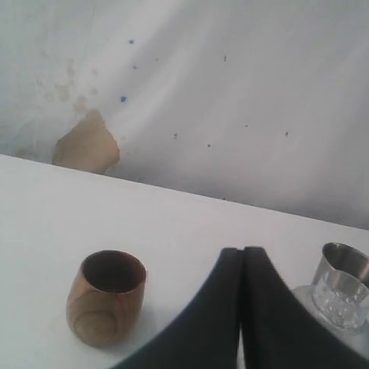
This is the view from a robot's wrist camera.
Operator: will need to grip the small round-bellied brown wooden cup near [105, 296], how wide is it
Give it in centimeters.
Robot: The small round-bellied brown wooden cup near [105, 296] is approximately 7.7 centimeters in width.
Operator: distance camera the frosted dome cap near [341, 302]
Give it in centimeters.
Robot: The z-distance from the camera to the frosted dome cap near [341, 302] is 45.5 centimeters.
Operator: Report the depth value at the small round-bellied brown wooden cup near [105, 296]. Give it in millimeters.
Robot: Measured from the camera, the small round-bellied brown wooden cup near [105, 296] is 364 millimeters away.
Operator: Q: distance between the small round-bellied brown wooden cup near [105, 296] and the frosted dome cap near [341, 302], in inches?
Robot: As the crow flies, the small round-bellied brown wooden cup near [105, 296] to the frosted dome cap near [341, 302] is 10.6 inches.
